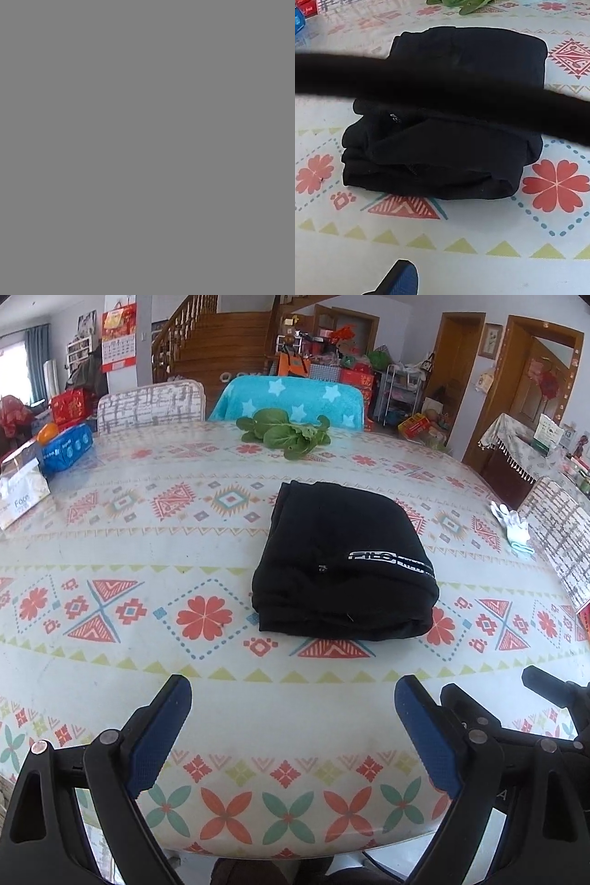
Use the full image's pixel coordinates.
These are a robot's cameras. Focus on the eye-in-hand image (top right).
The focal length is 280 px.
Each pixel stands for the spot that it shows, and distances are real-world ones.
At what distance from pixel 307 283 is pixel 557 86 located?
12.51 inches

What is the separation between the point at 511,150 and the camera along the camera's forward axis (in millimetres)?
189

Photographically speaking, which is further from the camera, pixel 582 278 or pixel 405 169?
pixel 405 169

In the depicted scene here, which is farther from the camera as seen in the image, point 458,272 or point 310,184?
point 310,184

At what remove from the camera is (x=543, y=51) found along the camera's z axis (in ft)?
0.858

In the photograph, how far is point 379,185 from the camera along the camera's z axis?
0.240 metres

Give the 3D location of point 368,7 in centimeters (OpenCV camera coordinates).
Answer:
(-22.4, -37.8, 69.3)

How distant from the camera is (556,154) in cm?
22.8

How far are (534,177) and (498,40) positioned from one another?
139mm

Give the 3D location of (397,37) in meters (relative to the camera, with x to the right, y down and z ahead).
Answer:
(-0.056, -0.122, 0.302)

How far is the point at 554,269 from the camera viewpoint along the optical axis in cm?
16.4

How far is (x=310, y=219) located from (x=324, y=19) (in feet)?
2.401

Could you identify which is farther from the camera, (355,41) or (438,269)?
(355,41)

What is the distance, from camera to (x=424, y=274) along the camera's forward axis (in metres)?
0.187

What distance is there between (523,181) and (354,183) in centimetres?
15.2

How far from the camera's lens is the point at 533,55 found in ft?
0.807

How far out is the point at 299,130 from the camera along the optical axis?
355mm

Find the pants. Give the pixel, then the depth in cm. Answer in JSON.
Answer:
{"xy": [452, 125], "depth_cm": 20.4}
